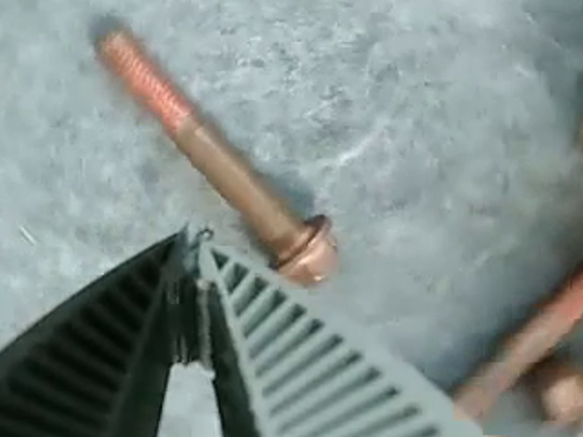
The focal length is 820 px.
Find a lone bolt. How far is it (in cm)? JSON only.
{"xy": [214, 161], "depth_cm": 19.7}
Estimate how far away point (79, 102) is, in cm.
19.6
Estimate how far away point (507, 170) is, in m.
0.208
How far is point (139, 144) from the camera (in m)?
0.198
